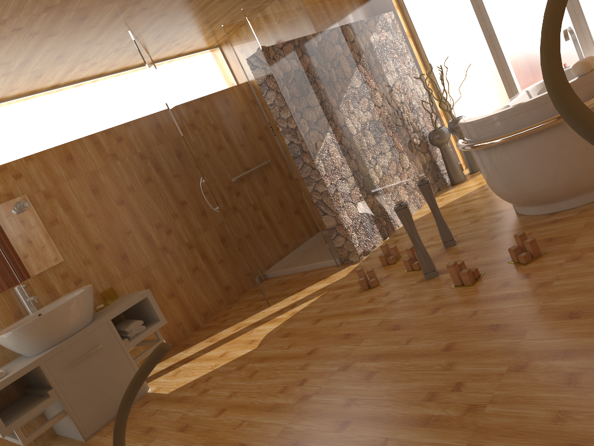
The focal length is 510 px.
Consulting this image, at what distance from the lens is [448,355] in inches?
82.7

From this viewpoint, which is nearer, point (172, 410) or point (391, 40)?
point (172, 410)

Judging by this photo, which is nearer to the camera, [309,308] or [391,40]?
[309,308]

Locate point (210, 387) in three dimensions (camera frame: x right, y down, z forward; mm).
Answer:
(-490, 936, 2928)

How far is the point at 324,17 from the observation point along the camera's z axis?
4.17 m

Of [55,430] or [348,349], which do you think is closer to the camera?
[348,349]

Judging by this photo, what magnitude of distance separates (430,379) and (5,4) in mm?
2530

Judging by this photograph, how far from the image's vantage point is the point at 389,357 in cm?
231

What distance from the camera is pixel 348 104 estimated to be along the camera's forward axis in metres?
4.15

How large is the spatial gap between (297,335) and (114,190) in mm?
1932

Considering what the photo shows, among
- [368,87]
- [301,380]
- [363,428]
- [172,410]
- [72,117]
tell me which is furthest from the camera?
[368,87]

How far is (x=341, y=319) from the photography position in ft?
9.83

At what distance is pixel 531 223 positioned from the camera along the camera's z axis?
3.04 metres

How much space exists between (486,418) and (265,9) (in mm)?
3108

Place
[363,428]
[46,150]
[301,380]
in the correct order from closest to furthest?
[363,428] < [301,380] < [46,150]

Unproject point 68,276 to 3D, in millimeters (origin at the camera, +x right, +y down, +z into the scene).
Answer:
(-1614, 374, 3628)

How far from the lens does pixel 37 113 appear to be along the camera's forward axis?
386 cm

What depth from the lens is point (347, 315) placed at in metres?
3.00

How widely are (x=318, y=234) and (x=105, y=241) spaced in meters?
2.24

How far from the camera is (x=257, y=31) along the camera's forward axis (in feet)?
11.8

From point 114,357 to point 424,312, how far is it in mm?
1945

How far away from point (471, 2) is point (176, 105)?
110 inches

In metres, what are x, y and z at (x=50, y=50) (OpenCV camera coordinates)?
(-1.54, -1.08, 3.21)
